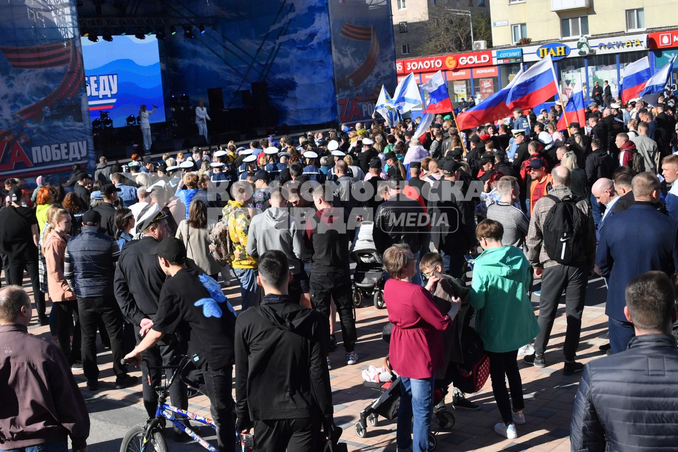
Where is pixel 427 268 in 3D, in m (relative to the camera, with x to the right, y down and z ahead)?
(0.60, 0.29, 5.33)

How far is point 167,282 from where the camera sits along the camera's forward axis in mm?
5055

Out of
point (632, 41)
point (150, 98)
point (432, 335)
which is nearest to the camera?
point (432, 335)

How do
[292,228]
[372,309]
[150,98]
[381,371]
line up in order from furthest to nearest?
[150,98]
[372,309]
[292,228]
[381,371]

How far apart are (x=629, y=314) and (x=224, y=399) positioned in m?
2.71

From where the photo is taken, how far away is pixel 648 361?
299 centimetres

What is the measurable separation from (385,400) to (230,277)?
5754 mm

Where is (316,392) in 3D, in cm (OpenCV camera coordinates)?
(-12, 87, 408)

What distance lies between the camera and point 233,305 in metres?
9.82

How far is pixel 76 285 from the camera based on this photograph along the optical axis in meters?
6.98

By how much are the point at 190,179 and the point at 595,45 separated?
104 feet

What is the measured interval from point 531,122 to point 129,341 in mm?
11064

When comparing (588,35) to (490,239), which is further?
(588,35)

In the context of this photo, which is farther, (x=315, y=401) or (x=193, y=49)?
(x=193, y=49)

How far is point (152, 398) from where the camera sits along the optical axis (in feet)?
18.6

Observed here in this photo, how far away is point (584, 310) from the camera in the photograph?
8556 mm

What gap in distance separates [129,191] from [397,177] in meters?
3.99

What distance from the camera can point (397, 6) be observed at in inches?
2486

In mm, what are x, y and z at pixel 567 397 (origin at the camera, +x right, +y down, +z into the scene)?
(1804, 1358, 6280)

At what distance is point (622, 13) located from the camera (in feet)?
129

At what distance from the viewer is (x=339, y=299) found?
24.6 feet

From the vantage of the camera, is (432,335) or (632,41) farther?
(632,41)

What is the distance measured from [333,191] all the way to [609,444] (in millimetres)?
6011
